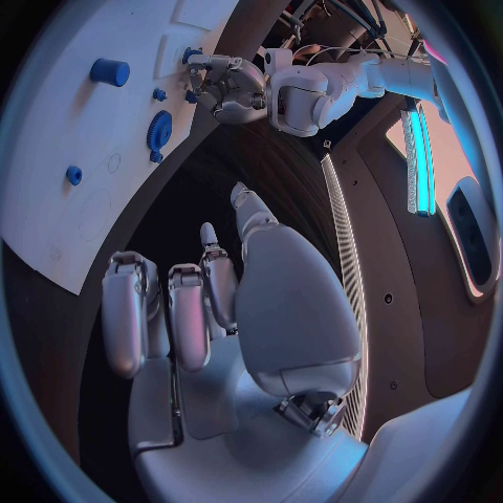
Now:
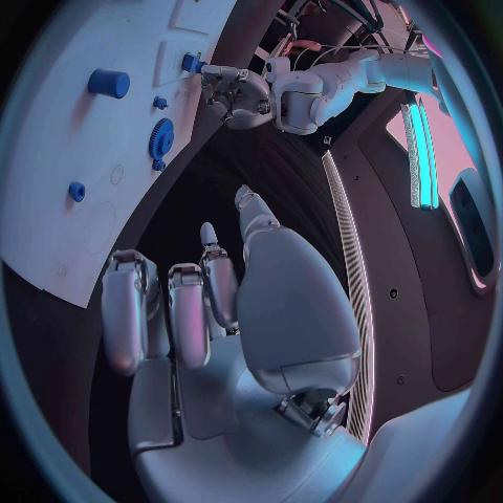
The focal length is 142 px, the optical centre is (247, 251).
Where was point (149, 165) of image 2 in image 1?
[146, 155]
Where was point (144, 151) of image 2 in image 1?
[141, 142]
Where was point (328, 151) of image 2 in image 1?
[327, 155]
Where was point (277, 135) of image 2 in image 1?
[276, 135]
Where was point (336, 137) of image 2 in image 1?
[336, 142]
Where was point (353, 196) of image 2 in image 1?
[351, 201]
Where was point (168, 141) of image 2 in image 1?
[166, 134]
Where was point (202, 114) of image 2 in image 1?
[202, 110]
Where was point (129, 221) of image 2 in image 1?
[125, 211]
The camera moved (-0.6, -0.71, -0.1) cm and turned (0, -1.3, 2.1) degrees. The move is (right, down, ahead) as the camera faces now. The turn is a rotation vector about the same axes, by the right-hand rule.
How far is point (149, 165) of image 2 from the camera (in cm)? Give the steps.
In image 1: (146, 155)
Lens distortion: too large to triangulate
Depth by eye ≈ 19.9 cm
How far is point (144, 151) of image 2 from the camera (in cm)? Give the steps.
In image 1: (141, 142)
Lens distortion: too large to triangulate
Depth by eye ≈ 16.6 cm
